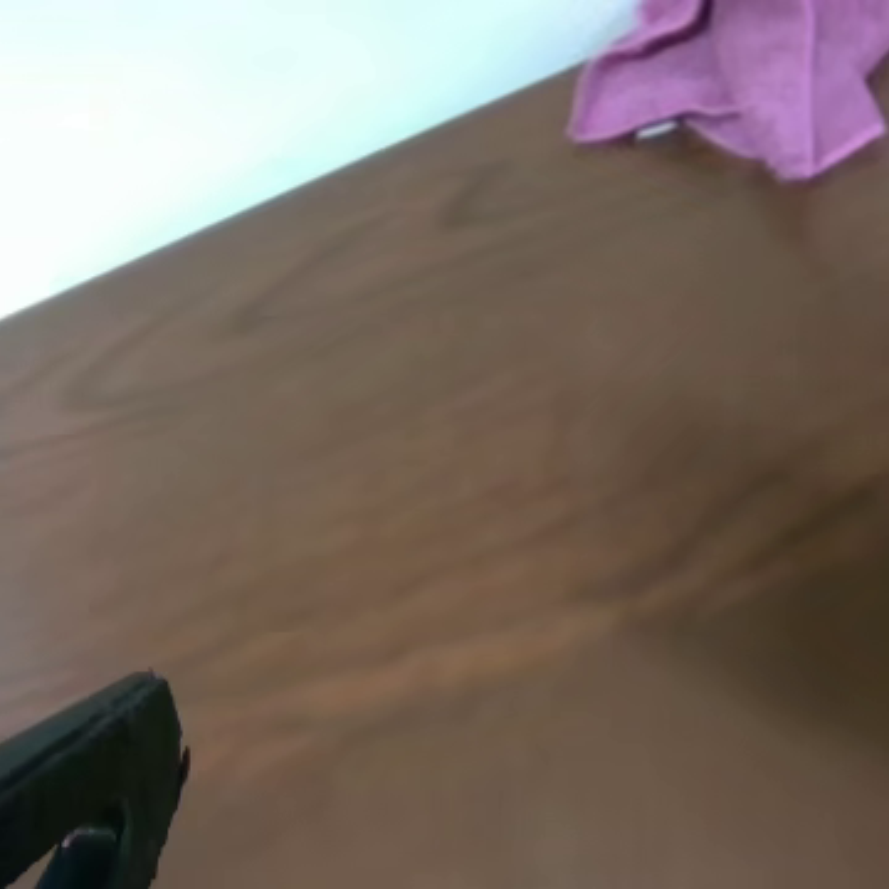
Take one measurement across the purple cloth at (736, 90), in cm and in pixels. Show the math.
Actual size ≈ 14.7 cm
Opposite edges: (576, 90), (868, 90)
Size in pixels = 868 - 576 = 292 px
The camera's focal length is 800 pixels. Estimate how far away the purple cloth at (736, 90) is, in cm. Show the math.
Distance from the camera = focal length · actual size / size in pixels = 800 · 14.7 / 292 = 40.3 cm
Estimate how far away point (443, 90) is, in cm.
48.4
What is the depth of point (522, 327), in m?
0.367
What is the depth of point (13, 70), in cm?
43.3
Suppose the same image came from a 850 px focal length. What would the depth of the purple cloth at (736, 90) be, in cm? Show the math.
Distance from the camera = focal length · actual size / size in pixels = 850 · 14.7 / 292 = 42.8 cm
